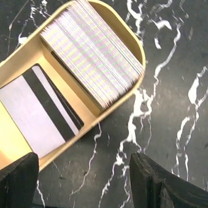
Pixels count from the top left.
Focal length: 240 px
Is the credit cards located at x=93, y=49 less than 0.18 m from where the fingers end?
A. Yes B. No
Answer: A
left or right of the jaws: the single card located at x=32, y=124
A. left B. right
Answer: A
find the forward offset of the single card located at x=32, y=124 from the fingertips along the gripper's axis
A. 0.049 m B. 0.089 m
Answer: B
